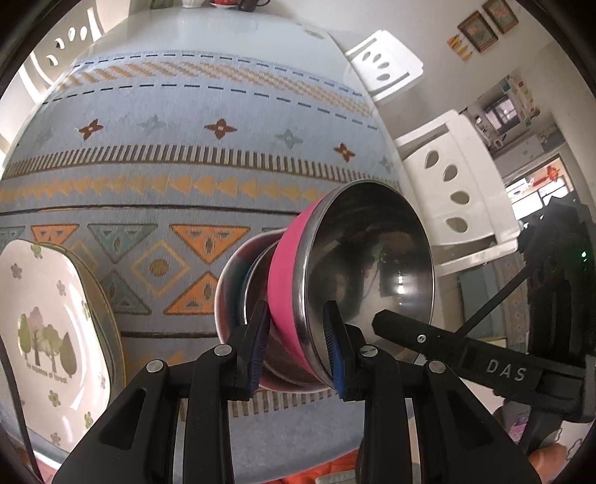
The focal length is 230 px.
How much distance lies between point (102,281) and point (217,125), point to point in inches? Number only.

9.5

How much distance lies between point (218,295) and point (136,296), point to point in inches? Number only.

4.4

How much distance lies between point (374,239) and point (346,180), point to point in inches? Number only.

7.5

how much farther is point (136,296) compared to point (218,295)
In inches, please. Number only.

1.6

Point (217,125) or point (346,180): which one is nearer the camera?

point (217,125)

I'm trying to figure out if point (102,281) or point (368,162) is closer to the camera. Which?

point (102,281)

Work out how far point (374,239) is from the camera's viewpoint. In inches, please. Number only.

6.5

